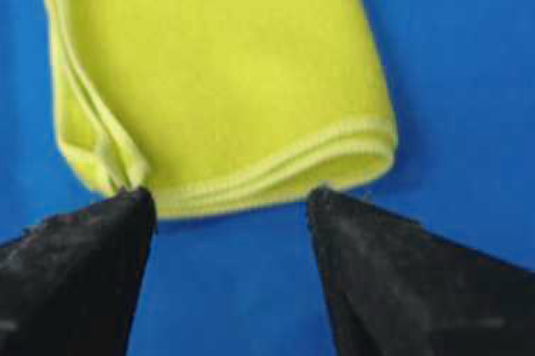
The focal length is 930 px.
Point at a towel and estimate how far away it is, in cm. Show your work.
Pixel: (214, 57)
Endpoints: (53, 92), (373, 45)
Span in pixels = sqrt((373 - 53)^2 + (92 - 45)^2) = 323 px
Actual span: about 13.8 cm
Depth = focal length * actual span / span in pixels = 930 * 13.8 / 323 = 39.7 cm
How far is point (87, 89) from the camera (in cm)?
38.2
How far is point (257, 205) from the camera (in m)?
0.363
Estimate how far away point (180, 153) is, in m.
0.372
